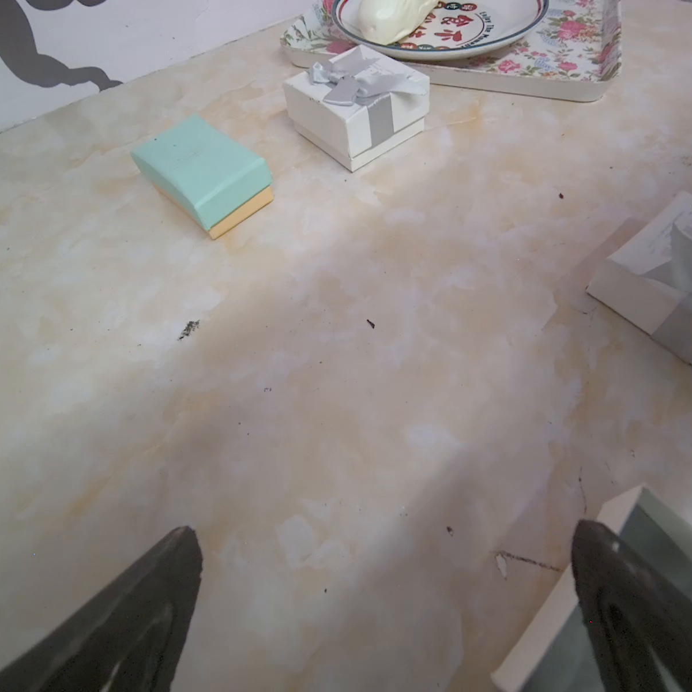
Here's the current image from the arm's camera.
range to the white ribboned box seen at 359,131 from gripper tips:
23.7 cm
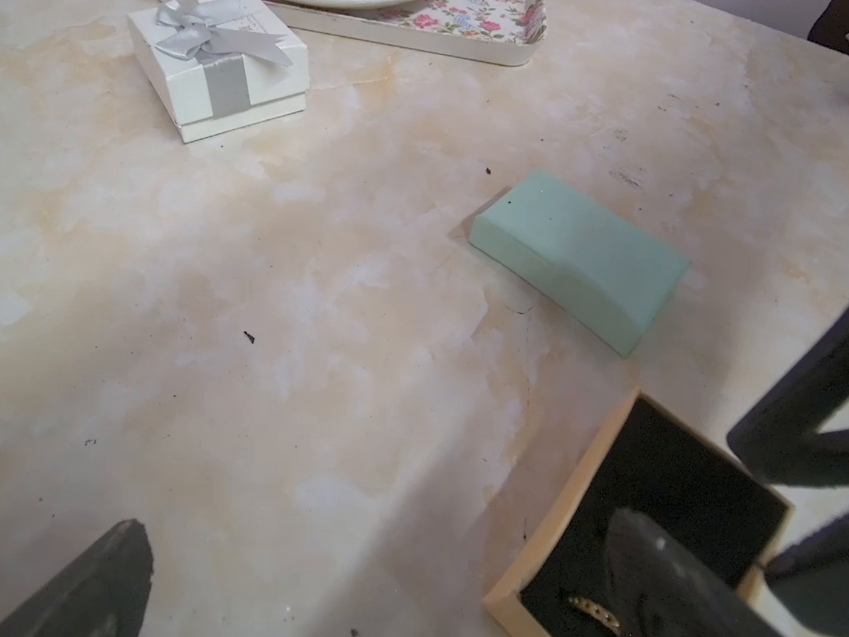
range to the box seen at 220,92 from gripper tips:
21.6 cm
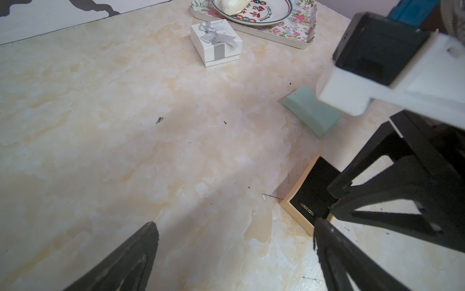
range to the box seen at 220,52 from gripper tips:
28.0 cm
